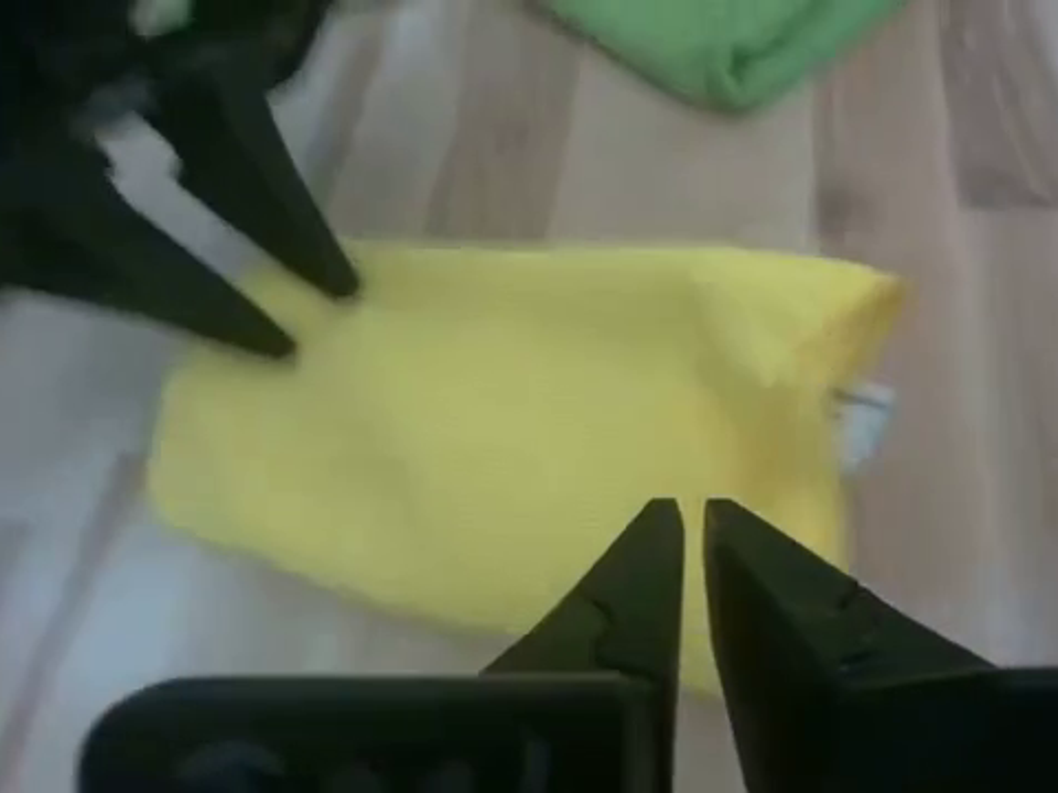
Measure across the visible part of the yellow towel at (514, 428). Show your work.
True size ≈ 10.5 cm
Edges: (475, 626), (550, 253)
Size in the image = √((550 - 475)² + (626 - 253)²) = 380 px
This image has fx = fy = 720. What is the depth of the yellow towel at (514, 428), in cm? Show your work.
Depth = focal length · true size / size in the image = 720 · 10.5 / 380 = 19.9 cm
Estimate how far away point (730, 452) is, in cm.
17.9
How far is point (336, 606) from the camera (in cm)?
20.3
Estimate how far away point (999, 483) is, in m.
0.187
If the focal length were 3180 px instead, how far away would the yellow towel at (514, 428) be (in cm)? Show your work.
Depth = focal length · true size / size in the image = 3180 · 10.5 / 380 = 87.9 cm
